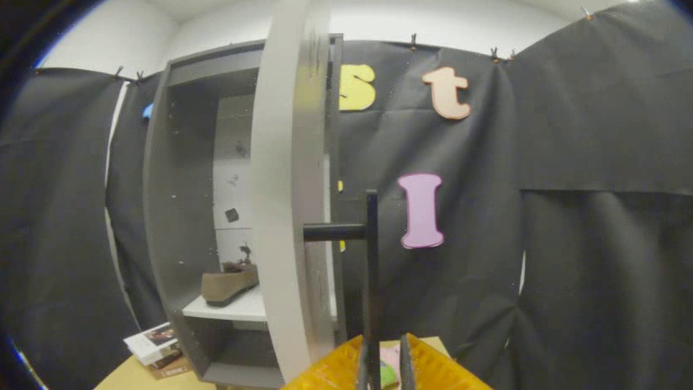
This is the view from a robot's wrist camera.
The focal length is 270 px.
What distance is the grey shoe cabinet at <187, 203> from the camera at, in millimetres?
612 millimetres
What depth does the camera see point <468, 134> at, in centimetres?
100.4 centimetres
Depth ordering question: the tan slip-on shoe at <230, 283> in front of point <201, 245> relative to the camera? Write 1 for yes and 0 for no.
1
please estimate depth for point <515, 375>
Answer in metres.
0.806 metres
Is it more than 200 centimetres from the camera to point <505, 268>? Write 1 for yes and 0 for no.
0
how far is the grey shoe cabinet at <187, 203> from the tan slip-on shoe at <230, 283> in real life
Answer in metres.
0.257 metres
